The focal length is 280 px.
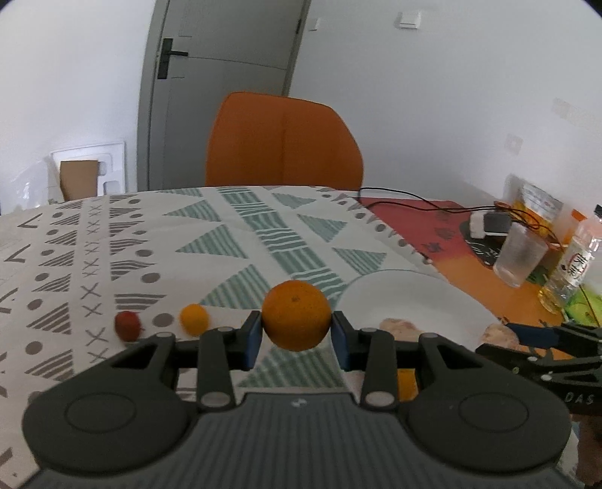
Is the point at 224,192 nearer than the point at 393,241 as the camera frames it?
No

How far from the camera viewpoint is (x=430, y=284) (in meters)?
0.284

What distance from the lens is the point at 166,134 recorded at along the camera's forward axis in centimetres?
134.3

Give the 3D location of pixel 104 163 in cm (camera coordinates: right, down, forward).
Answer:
(-106.8, -48.4, 121.9)

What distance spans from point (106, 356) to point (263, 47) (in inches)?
67.35

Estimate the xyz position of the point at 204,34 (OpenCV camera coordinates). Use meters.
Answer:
(-0.503, -1.168, 1.107)

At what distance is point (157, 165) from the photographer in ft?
4.648

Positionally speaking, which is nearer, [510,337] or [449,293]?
[510,337]

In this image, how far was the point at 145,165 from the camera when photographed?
4.512 ft

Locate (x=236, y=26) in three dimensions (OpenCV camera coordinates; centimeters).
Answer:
(-34.2, -124.7, 115.8)

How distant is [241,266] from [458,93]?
89.6 centimetres

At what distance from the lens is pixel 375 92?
1009mm

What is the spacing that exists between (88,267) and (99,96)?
140.9 cm

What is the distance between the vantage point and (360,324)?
231mm

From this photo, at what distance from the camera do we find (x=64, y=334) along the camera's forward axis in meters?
0.164

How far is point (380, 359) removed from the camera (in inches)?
3.15

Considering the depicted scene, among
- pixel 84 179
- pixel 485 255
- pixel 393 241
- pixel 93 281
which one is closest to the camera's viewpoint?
pixel 93 281

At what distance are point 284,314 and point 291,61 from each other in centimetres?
177.6

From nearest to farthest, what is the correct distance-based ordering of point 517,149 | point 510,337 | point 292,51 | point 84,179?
point 510,337, point 517,149, point 84,179, point 292,51

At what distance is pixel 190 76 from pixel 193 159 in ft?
1.625

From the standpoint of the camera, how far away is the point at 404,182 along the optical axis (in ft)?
3.224

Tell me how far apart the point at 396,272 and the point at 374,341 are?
202 millimetres

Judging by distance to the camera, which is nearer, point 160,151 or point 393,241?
point 393,241
